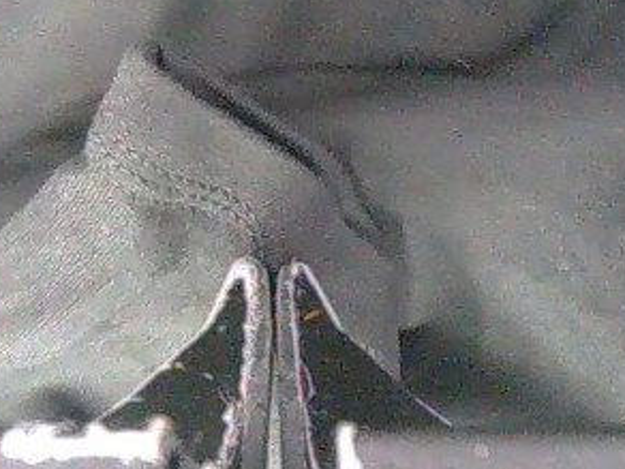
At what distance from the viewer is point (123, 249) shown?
160 mm

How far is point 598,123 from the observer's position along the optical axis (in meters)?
0.153

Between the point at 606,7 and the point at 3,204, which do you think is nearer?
the point at 606,7

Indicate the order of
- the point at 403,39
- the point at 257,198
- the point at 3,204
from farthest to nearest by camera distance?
the point at 3,204 > the point at 403,39 > the point at 257,198

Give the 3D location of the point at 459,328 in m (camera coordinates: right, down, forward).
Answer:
(0.031, 0.020, 0.184)

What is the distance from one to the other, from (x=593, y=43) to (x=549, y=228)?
1.44 inches

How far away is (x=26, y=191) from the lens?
0.205 metres

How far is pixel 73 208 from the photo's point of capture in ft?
0.534

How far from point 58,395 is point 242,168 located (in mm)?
75

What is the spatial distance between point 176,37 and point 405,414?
0.119 m

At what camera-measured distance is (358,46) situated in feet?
0.563

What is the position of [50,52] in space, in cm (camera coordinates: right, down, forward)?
(-6.0, -4.2, 18.8)

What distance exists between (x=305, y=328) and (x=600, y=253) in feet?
0.261

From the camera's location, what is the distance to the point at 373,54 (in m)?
0.172

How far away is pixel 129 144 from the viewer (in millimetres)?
152

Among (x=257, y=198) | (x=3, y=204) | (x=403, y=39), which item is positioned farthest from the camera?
(x=3, y=204)

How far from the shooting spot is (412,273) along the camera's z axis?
0.181 meters

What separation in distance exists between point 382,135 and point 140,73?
49mm

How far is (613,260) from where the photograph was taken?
16.5 centimetres

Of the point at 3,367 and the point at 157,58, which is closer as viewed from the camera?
the point at 157,58

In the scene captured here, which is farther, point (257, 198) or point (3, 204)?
point (3, 204)

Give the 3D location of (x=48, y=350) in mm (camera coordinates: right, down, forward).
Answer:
(-56, 24, 178)

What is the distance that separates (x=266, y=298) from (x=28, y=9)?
99 millimetres
